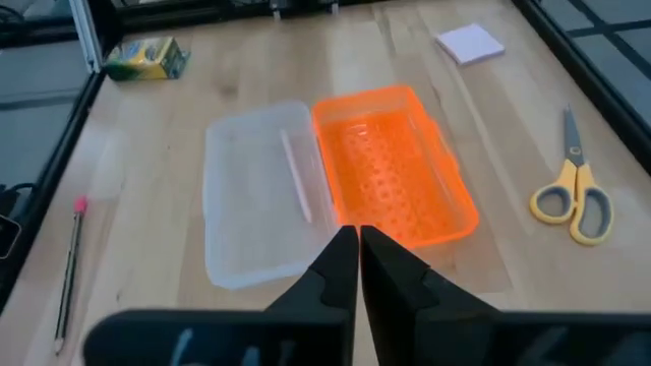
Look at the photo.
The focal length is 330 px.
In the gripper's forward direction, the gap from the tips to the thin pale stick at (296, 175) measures 11.2 in.
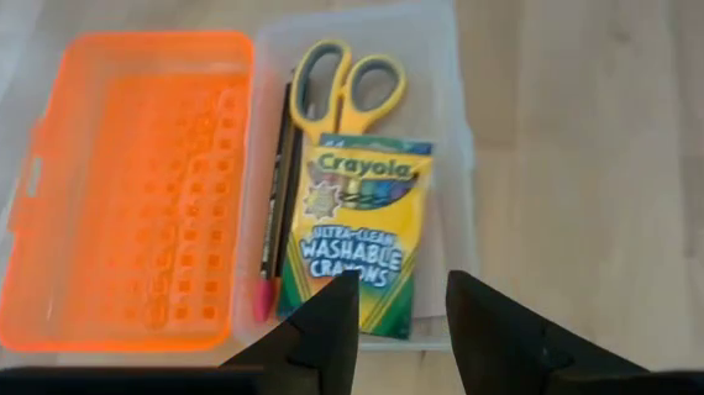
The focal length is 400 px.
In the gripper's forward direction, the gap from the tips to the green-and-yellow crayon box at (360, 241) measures 3.8 in.
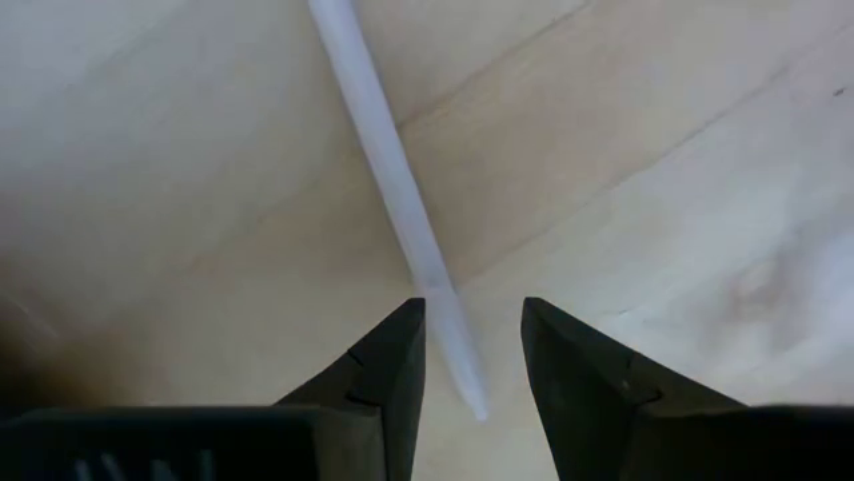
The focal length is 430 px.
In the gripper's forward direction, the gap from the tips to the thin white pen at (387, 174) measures 0.6 in.
